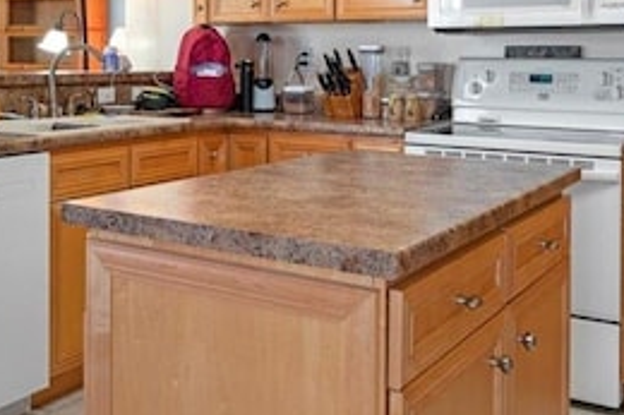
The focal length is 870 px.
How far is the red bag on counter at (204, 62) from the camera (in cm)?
395.7
